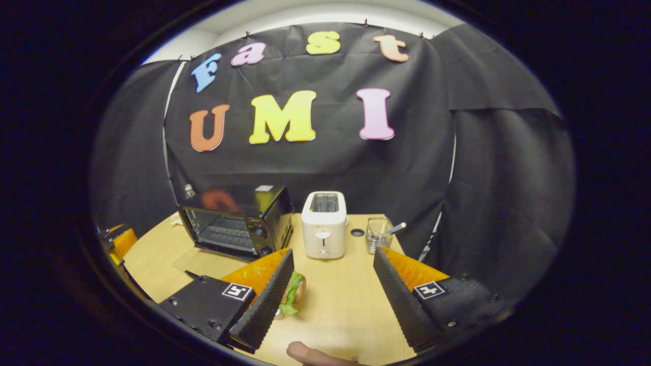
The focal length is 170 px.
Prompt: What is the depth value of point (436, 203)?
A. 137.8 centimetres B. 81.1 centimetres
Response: B

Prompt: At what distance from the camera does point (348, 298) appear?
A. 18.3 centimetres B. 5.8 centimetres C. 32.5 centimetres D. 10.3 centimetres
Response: C

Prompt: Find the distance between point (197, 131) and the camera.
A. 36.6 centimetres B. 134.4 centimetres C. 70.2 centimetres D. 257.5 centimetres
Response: C

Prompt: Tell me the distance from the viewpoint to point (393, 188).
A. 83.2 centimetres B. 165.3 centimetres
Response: A

